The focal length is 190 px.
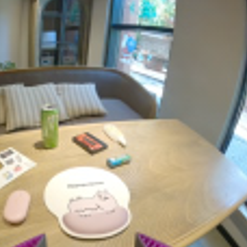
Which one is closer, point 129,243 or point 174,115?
point 129,243

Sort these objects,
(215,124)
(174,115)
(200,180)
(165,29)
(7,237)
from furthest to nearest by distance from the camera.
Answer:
(165,29)
(174,115)
(215,124)
(200,180)
(7,237)

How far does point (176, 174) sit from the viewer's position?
2.068 ft

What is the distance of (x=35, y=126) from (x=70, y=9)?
2.26 meters

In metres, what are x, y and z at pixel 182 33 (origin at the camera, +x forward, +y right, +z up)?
(1.462, 0.549, 0.808)

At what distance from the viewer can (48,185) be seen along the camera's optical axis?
47.0 centimetres

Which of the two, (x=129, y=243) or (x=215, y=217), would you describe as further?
(x=215, y=217)

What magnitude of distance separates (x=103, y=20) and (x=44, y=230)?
2.74 m

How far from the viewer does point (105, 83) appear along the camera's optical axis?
183.5cm

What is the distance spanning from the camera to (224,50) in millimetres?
1197

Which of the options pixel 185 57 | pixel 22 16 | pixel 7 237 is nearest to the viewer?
pixel 7 237

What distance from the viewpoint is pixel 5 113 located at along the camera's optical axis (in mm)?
1205

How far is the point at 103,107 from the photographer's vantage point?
1.52 meters

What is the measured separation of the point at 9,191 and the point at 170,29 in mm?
1982

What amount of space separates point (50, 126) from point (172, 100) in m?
1.29

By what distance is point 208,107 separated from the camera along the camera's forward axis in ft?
4.56

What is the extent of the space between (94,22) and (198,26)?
1.77 meters

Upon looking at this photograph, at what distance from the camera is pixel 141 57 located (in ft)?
7.35

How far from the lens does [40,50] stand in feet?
8.04

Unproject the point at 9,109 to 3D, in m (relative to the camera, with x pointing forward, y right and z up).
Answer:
(1.186, -0.796, 0.136)

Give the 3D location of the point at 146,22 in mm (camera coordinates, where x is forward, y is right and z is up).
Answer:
(2072, 332, 1251)

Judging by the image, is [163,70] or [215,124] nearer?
[215,124]

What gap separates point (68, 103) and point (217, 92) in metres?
1.17
